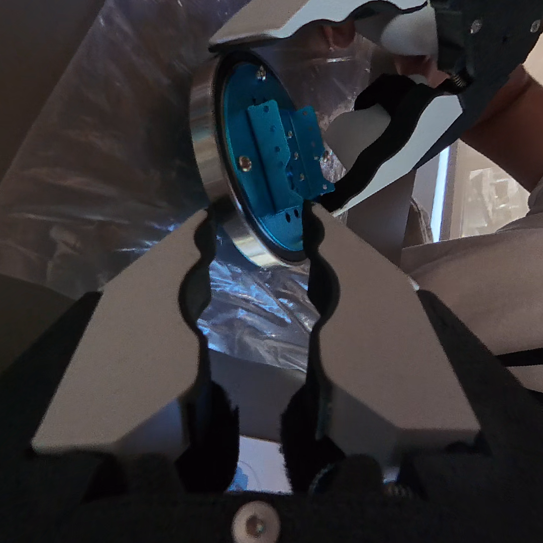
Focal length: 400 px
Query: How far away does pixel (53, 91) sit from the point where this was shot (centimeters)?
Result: Roughly 11.3 cm.
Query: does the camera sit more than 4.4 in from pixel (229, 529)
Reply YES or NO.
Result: NO.
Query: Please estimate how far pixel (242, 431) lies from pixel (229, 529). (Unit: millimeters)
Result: Best guess: 126 mm.
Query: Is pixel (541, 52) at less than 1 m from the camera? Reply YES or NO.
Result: NO.
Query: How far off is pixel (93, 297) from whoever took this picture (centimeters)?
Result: Depth: 9.1 cm.
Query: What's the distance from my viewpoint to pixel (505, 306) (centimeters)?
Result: 33.6 cm, roughly.
